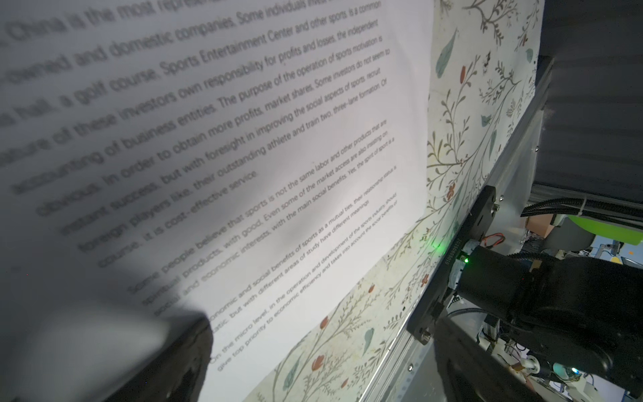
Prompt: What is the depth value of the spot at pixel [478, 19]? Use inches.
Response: Looks like 6.5 inches.

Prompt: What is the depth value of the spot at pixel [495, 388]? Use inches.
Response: Looks like 2.4 inches.

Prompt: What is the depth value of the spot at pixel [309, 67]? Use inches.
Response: Looks like 3.6 inches.

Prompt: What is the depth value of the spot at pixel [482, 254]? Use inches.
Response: Looks like 9.9 inches.

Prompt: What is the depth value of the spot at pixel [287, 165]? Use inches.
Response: Looks like 3.9 inches.

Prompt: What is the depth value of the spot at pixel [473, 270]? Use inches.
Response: Looks like 9.8 inches.

